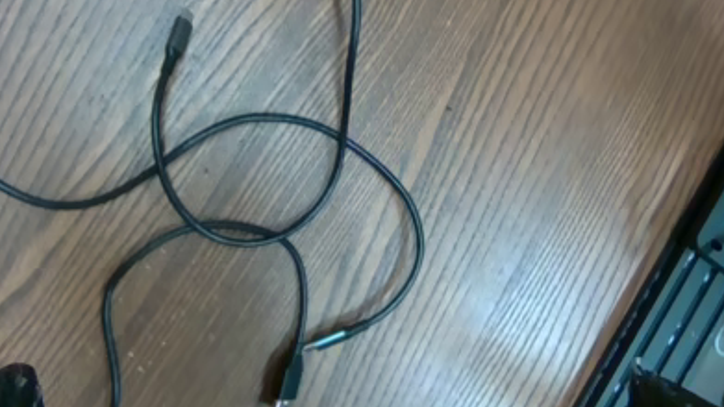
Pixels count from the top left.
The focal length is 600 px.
Prompt: Estimate how far from the lens pixel 362,176 is. No need to be exact.
Response: 0.39 m

Prompt: Depth reading at pixel 193,222? No need to be exact.
Response: 0.36 m

Prompt: What's the range from the camera to pixel 241,152? No need to be exact.
Response: 0.37 m

Prompt: the depth at pixel 250,228? No need to be exact.
Response: 0.37 m

Prompt: What depth does the camera see pixel 413,4 at? No need to be exact.
Response: 0.39 m

